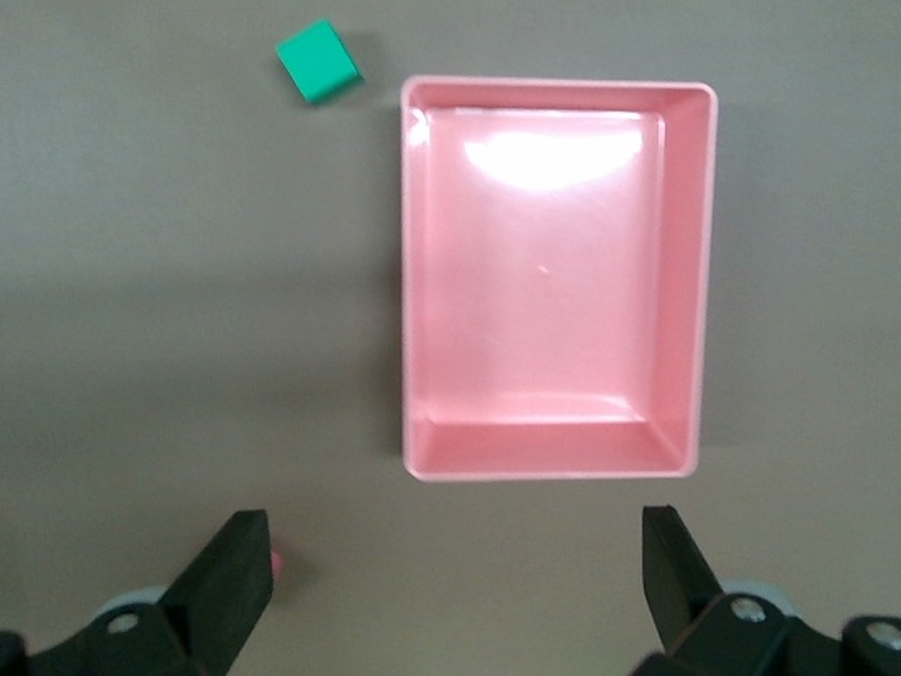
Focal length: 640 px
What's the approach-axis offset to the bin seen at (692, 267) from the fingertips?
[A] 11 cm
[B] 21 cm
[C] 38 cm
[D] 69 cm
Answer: [C]
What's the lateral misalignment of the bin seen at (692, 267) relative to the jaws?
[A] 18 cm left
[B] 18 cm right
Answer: [B]
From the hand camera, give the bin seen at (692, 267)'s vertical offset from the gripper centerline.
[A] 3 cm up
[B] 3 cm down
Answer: [A]
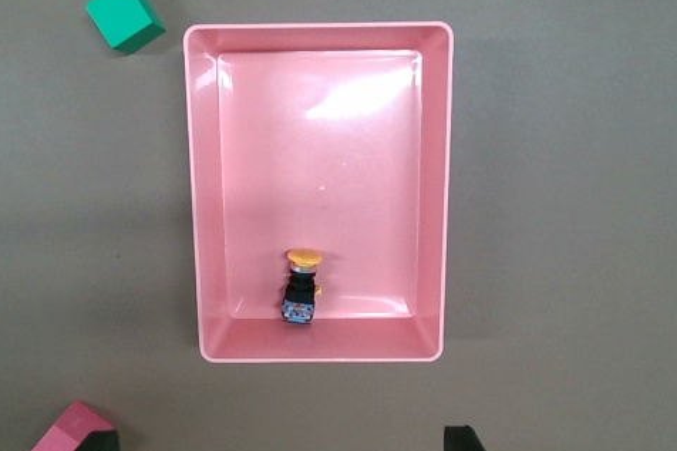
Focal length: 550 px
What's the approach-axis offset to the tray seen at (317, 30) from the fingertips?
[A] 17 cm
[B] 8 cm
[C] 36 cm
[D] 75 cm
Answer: [C]
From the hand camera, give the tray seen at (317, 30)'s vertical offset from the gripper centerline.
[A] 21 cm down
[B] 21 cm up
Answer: [B]
